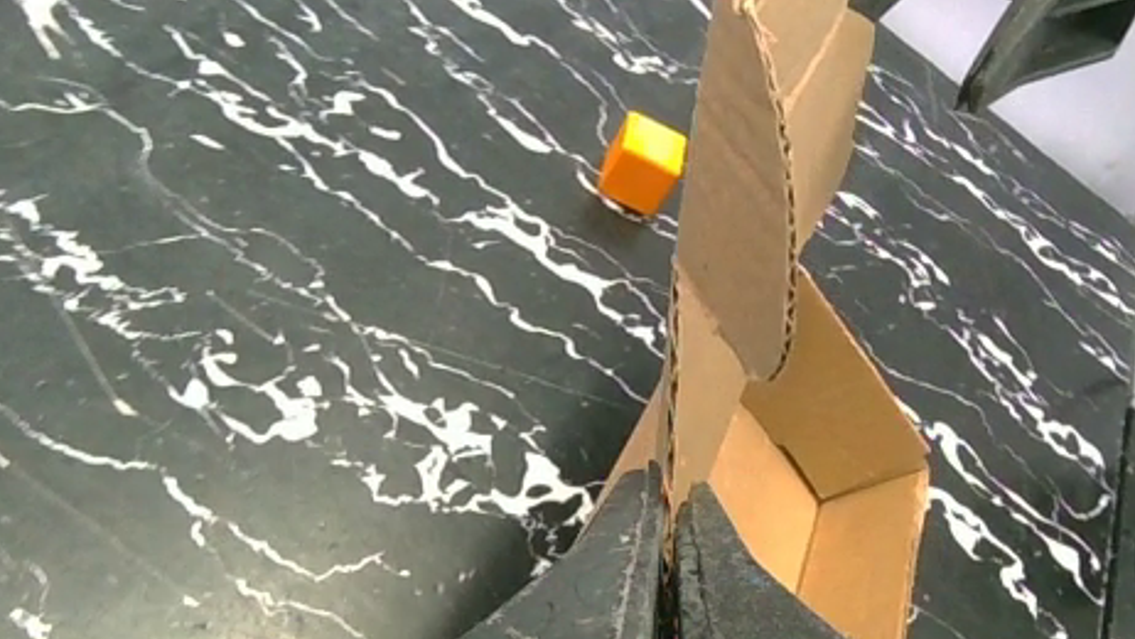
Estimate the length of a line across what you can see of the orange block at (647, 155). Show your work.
Physical size: about 3.8 cm
Endpoints: (623, 204), (662, 127)
Size in the image = sqrt((662 - 623)^2 + (204 - 127)^2) = 86 px
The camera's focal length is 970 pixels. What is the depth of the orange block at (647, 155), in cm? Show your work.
Distance = focal length * physical size / size in the image = 970 * 3.8 / 86 = 42.9 cm
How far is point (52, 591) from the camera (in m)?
0.244
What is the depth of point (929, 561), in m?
0.402
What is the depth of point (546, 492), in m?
0.332
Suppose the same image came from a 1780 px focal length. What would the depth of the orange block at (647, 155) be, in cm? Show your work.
Distance = focal length * physical size / size in the image = 1780 * 3.8 / 86 = 78.7 cm
